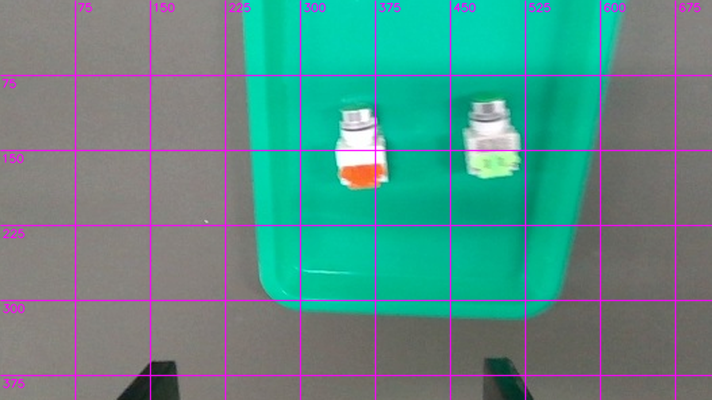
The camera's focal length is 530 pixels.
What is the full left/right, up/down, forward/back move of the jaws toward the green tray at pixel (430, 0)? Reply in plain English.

It needs 6 centimeters right, 19 centimeters up and 24 centimeters forward.

